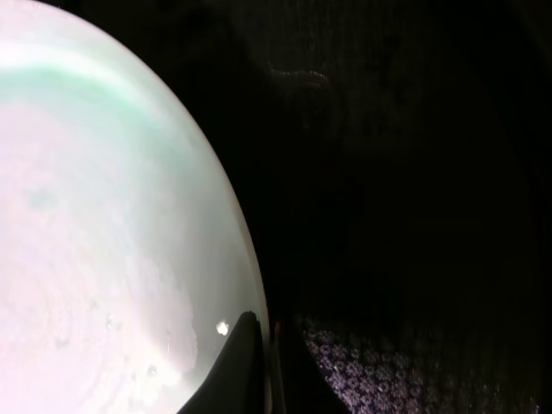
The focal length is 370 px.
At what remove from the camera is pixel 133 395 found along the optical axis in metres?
0.103

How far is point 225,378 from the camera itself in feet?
0.209

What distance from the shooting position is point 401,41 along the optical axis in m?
0.110

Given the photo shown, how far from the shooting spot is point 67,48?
10.3 cm

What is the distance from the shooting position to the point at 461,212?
10.9 centimetres

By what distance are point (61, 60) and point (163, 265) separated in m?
0.066

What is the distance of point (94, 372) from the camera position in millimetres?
104

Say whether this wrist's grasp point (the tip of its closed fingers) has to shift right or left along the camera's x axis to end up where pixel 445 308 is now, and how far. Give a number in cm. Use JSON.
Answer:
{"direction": "right", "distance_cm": 5.4}

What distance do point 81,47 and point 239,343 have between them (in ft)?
0.299

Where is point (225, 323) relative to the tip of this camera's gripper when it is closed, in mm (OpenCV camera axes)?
(-9, -3, 4)

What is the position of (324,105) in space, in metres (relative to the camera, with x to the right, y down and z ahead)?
(0.015, -0.031, 0.113)

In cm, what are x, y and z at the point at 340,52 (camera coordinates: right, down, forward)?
(1.9, -4.6, 11.2)

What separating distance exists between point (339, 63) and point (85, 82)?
7.4 centimetres

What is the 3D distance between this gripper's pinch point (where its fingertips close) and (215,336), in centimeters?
1.3

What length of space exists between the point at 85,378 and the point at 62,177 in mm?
58

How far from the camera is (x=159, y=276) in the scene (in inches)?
3.94

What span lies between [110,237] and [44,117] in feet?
0.133

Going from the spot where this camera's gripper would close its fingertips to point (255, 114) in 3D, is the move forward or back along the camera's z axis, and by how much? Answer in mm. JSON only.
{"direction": "forward", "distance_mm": 21}

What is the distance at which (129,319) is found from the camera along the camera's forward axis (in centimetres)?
10.2

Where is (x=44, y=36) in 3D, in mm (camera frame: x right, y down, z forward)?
(-66, -49, 103)

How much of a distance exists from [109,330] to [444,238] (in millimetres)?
99

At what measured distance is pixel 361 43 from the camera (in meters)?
0.111
